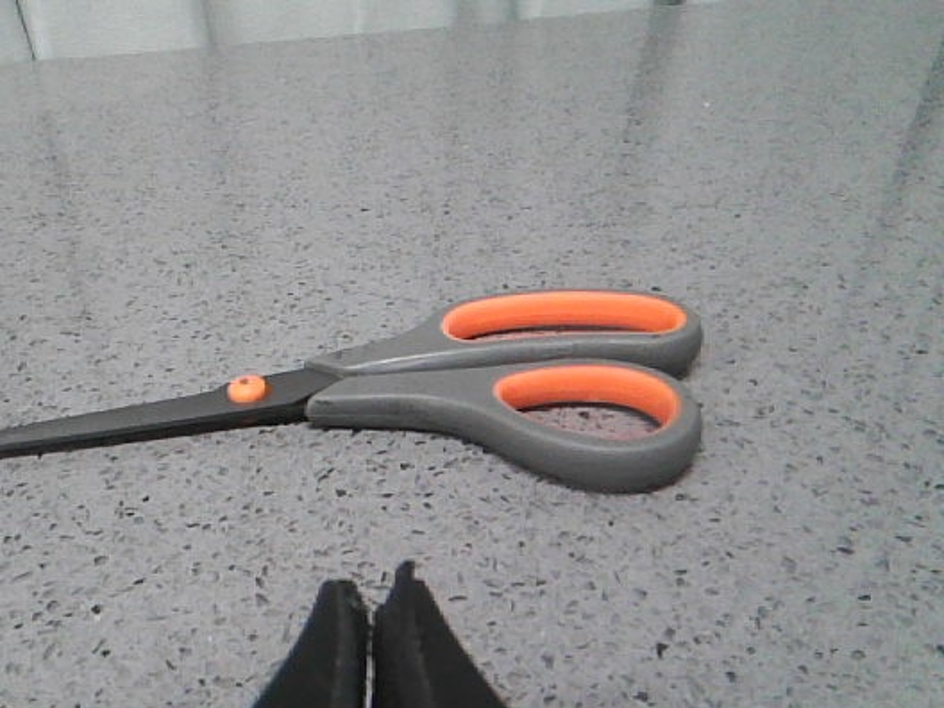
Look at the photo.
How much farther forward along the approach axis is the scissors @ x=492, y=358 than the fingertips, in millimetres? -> Around 121 mm forward.
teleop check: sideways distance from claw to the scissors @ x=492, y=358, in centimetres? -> That's 3.3 cm to the right.
